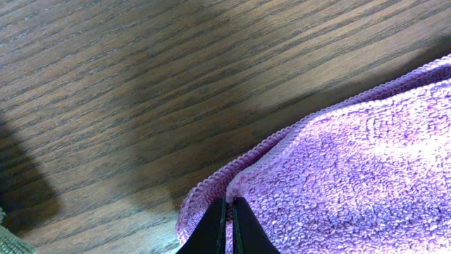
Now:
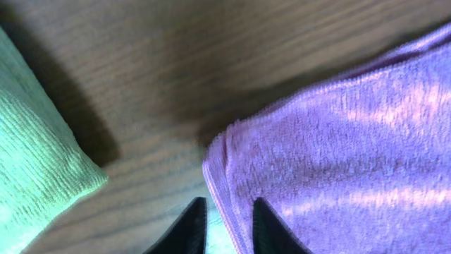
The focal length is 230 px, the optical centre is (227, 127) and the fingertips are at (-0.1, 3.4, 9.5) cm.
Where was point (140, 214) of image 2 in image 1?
out of view
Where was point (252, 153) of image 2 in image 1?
[248, 197]
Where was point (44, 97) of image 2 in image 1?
out of view
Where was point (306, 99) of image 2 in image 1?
[319, 122]
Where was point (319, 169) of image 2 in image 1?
[338, 222]
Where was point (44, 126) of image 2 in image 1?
out of view
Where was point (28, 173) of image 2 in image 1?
out of view
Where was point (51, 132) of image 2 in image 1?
out of view
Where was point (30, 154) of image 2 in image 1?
out of view
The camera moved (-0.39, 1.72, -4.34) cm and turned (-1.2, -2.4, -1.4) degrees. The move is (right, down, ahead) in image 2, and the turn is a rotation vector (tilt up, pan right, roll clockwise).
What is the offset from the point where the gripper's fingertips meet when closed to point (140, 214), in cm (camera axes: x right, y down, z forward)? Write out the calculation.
Match in image 1: out of view, so can't triangulate
Estimated depth ≈ 16.6 cm
Right of the camera = (x - centre x) × depth / focal length = (140 - 227) × 16.6 / 230 = -6.3 cm
Down from the camera = (y - centre y) × depth / focal length = (214 - 127) × 16.6 / 230 = 6.3 cm
From the fingertips = (right, down, depth) - fingertips = (-6.3, 6.3, 16.6) - (-0.1, 3.4, 9.5) = (-6.2, 2.9, 7.1) cm
Would closing now pinch that exact spot? no
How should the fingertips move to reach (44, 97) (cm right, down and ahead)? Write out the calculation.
Match in image 1: out of view, so can't triangulate
Estimated depth ≈ 14.7 cm
Right of the camera ≈ -11.9 cm
Down from the camera ≈ -1.9 cm
From the fingertips = (right, down, depth) - fingertips = (-11.9, -1.9, 14.7) - (-0.1, 3.4, 9.5) = (-11.8, -5.3, 5.2) cm
Would closing now pinch that exact spot? no
